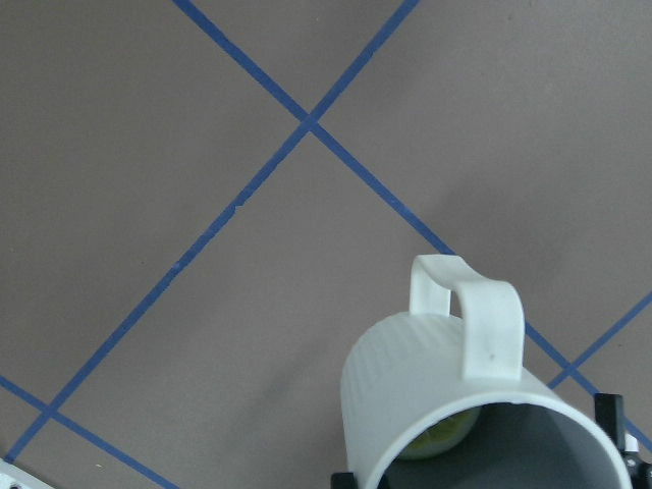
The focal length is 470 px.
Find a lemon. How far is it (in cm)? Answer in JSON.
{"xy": [449, 432], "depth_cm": 26.1}
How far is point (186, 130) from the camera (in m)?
0.420
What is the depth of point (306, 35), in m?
0.406
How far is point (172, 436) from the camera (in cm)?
50.7
